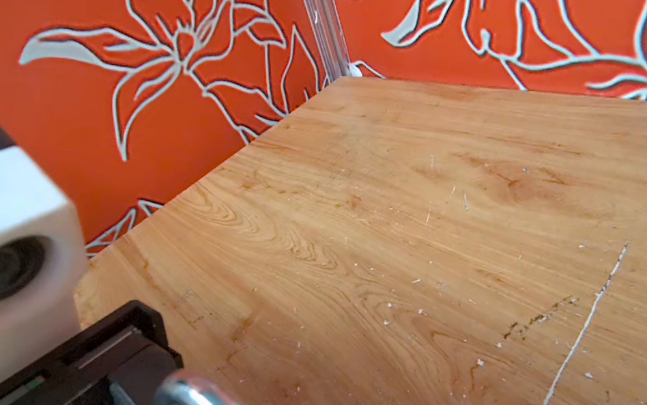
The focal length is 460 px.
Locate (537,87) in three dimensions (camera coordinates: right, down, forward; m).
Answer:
(0.264, -0.130, 0.603)

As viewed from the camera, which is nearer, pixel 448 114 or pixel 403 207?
pixel 403 207

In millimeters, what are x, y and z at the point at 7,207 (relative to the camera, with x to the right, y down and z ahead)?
(-64, 1, 90)

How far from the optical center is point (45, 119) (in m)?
0.614

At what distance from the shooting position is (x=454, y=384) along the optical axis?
30.3cm

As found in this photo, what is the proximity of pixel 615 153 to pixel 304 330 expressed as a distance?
1.050 feet

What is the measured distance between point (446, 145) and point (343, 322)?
0.255m

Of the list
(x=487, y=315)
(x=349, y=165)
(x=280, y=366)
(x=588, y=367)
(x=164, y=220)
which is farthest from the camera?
(x=164, y=220)

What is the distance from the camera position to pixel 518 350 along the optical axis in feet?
1.013

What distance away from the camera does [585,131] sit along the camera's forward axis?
1.569ft

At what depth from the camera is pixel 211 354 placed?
15.76 inches

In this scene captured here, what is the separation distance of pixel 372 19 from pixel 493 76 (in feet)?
0.725

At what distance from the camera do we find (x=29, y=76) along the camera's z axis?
0.595 metres

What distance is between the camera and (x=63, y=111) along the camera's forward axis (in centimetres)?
62.6

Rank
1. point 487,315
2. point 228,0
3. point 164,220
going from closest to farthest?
point 487,315, point 164,220, point 228,0

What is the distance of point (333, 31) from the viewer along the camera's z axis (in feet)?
2.740

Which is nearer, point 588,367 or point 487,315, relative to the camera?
point 588,367

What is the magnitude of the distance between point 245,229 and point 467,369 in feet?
1.045

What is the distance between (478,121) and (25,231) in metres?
0.539

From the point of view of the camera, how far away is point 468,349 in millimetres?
322

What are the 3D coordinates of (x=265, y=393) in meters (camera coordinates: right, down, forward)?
(-0.046, 0.142, 0.348)

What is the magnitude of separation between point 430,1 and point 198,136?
0.390 metres

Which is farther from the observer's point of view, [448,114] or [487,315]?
[448,114]
